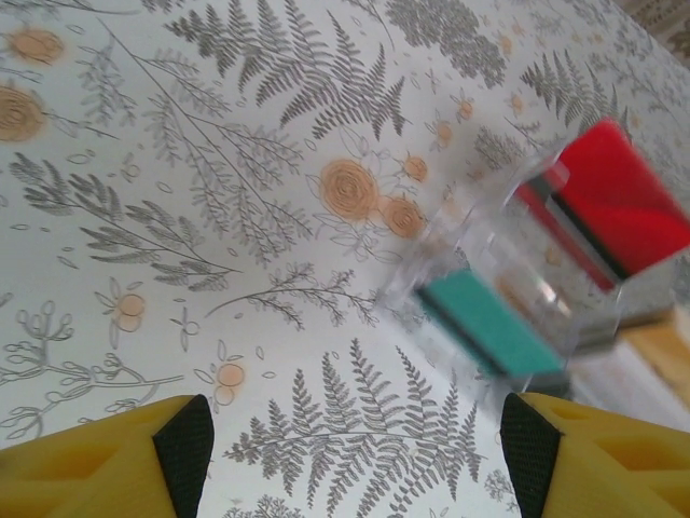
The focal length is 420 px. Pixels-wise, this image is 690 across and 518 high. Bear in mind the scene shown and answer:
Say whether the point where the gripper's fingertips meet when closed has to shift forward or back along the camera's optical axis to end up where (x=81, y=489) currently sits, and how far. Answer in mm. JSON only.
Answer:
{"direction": "back", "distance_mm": 37}

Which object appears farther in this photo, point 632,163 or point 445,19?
point 445,19

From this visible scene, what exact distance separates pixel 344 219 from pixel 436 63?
160 mm

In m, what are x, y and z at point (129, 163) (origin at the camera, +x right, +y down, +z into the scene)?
(-0.110, -0.048, 0.210)

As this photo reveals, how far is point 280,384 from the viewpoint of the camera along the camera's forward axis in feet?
0.72

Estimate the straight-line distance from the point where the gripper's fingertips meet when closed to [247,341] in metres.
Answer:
0.14

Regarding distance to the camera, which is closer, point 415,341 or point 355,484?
point 355,484

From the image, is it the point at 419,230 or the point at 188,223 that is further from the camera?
the point at 419,230

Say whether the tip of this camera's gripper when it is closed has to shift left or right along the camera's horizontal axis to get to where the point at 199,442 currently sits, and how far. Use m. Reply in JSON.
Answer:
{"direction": "left", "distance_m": 0.033}

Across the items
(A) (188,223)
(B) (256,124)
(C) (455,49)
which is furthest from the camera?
(C) (455,49)

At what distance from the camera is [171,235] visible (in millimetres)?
212

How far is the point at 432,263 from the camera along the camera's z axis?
0.28m

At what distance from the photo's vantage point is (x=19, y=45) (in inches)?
7.85

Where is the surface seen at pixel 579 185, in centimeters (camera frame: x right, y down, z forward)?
(12.0, -3.9, 21.6)

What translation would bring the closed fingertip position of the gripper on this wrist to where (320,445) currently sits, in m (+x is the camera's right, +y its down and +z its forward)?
(-0.017, 0.064, 0.128)

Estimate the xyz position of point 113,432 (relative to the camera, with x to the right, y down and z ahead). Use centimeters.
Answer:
(-4.1, 3.0, 7.2)

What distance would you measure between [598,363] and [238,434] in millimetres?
195

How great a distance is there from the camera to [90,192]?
19.9 centimetres

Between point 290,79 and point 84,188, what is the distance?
13.6cm

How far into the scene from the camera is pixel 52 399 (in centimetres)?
17.6

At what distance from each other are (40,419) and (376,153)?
22.8 centimetres

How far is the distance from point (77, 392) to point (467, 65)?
343 millimetres

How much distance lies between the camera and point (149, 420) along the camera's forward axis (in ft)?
0.26

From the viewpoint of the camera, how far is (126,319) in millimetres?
195

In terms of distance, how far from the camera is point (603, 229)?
8.83 inches

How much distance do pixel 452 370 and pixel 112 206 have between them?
216mm

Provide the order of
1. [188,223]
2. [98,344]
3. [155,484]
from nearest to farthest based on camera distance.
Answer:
[155,484] → [98,344] → [188,223]
